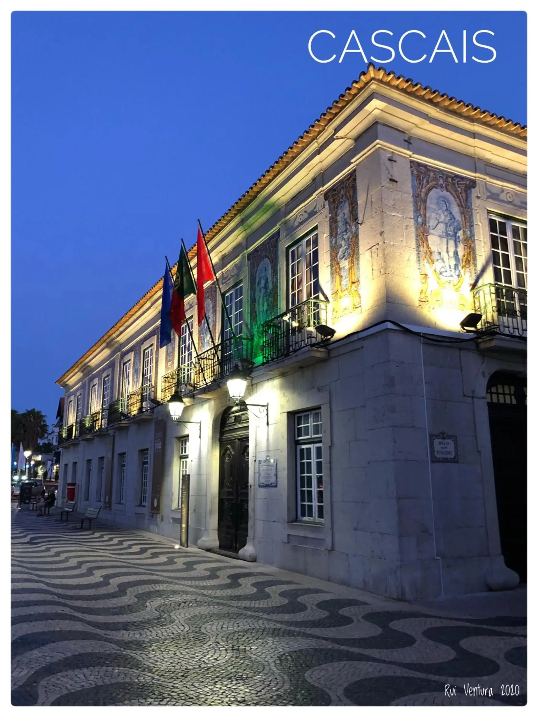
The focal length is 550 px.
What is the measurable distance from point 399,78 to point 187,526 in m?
8.84

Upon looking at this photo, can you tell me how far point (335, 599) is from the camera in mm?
6395

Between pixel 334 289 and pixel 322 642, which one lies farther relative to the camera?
pixel 334 289

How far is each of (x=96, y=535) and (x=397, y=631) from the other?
10.5 meters

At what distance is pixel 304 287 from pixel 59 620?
597 centimetres

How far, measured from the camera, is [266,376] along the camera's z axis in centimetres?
959

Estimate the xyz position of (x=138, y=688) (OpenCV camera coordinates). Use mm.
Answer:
(-847, 2146, 3566)

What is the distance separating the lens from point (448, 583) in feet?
21.4

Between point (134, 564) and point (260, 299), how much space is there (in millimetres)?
5154

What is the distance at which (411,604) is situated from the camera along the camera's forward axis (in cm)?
610

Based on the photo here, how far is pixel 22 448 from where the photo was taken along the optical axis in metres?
41.2

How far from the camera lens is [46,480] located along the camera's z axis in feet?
150

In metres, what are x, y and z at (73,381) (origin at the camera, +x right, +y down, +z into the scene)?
(-10.30, 1.23, 28.88)

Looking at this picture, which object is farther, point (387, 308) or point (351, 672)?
point (387, 308)

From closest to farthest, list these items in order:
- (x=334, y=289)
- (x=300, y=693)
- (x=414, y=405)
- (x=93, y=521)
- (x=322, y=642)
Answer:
1. (x=300, y=693)
2. (x=322, y=642)
3. (x=414, y=405)
4. (x=334, y=289)
5. (x=93, y=521)

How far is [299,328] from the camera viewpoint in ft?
28.5

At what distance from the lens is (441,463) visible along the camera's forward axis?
6.90m

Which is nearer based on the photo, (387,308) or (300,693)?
(300,693)

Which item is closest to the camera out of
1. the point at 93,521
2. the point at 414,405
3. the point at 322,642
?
the point at 322,642

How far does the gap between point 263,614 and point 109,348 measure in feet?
57.8

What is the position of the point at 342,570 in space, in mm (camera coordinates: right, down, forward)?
(973, 2794, 7234)

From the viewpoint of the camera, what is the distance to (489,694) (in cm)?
351

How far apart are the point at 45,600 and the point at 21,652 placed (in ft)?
6.69
